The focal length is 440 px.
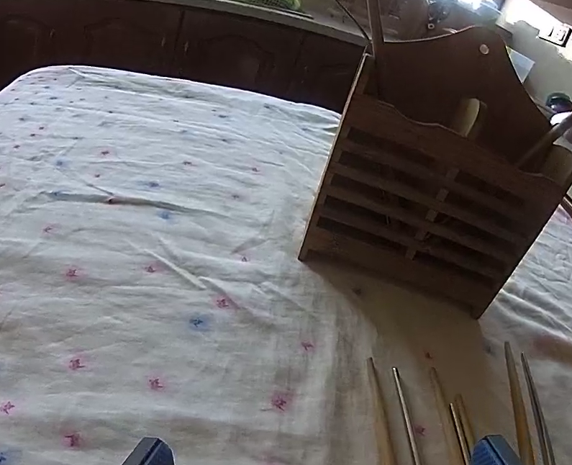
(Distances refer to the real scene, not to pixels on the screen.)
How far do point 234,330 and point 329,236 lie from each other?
9.4cm

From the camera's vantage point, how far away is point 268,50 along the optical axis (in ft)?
4.001

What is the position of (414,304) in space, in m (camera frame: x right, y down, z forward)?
(0.086, 0.046, 0.286)

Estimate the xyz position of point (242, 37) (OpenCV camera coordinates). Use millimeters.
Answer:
(-128, -564, 1189)

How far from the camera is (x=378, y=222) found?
10.77 inches

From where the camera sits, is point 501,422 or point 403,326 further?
point 403,326

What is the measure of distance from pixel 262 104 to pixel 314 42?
0.802 m

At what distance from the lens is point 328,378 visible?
0.212m

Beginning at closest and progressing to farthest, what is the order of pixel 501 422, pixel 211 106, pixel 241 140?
pixel 501 422 → pixel 241 140 → pixel 211 106

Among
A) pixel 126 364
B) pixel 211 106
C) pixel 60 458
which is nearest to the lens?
pixel 60 458

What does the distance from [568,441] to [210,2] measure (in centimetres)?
125.8

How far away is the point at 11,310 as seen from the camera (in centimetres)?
19.2

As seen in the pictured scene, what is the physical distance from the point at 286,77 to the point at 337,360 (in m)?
1.171

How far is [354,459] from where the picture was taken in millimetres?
176

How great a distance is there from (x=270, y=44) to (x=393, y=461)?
1.223 m

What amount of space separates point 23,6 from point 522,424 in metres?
1.478

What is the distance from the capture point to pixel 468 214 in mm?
258

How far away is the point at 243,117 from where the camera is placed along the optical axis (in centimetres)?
48.2

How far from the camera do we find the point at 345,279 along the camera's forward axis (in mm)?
286

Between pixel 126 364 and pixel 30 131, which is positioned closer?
pixel 126 364

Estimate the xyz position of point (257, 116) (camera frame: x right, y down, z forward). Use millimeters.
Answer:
(-33, -133, 496)

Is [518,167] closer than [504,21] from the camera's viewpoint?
Yes

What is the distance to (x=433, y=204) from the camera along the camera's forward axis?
259 mm
